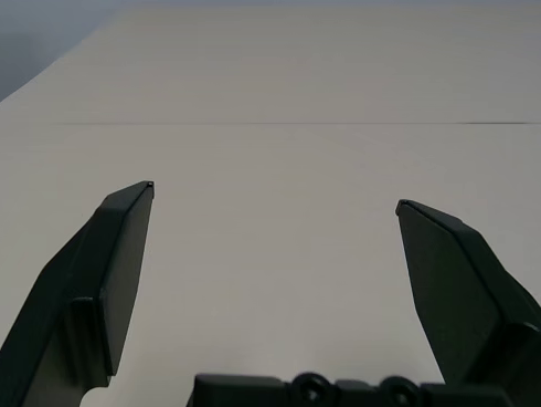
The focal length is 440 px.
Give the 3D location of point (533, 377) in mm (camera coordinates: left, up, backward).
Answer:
(-46, -30, -80)

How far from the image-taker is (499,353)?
8.4cm

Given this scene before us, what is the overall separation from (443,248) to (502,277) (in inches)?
0.62

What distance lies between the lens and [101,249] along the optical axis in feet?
0.281

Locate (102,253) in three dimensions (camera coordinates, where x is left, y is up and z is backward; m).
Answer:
(0.033, -0.010, -0.084)

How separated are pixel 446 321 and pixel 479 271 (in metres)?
0.016

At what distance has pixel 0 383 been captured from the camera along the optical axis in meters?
0.060

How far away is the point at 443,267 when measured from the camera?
0.337 feet

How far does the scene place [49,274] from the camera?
0.261 feet

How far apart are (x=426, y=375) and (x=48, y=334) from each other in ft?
0.480

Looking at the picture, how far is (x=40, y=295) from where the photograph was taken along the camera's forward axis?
7.5 centimetres

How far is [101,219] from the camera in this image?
0.094 metres

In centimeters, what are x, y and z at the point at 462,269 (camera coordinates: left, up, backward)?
(-4.0, -1.4, -9.5)

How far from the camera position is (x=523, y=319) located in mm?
80

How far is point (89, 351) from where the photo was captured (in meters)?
0.081
